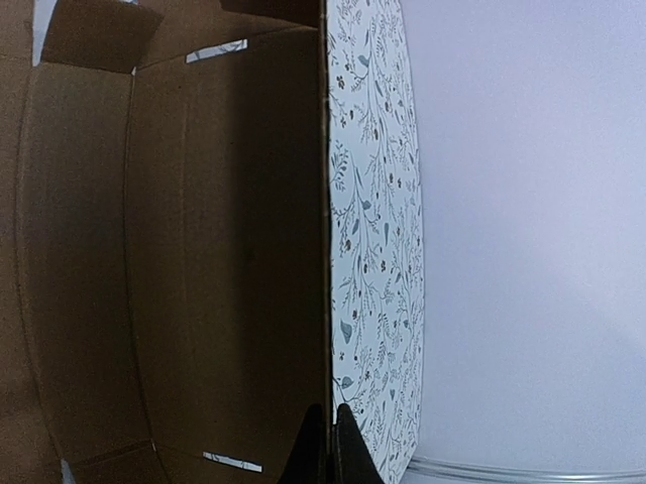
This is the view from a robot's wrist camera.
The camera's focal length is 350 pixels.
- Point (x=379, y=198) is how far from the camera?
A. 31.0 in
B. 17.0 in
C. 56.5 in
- B. 17.0 in
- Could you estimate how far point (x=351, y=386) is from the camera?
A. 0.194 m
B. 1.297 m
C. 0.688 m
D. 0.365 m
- D. 0.365 m
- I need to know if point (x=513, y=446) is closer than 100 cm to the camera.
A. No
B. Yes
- B. Yes
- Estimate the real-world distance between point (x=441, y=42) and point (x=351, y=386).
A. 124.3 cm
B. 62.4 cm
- B. 62.4 cm
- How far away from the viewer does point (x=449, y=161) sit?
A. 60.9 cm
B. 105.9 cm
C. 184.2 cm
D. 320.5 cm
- A. 60.9 cm
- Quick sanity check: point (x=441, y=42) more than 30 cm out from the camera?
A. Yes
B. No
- A. Yes
